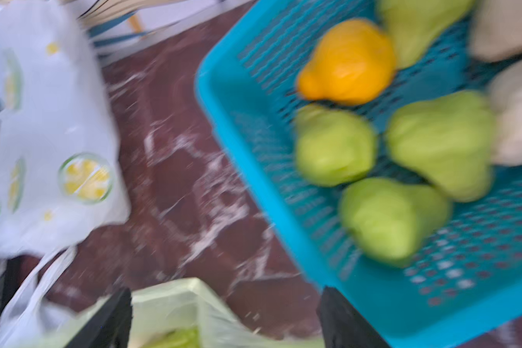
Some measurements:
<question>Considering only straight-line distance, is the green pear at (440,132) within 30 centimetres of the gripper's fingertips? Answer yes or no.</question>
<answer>Yes</answer>
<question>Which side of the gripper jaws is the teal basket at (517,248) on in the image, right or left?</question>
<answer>Right</answer>
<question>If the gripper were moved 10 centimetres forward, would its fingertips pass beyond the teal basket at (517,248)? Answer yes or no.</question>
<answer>Yes</answer>
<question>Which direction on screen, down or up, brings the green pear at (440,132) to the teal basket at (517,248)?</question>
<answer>Down</answer>
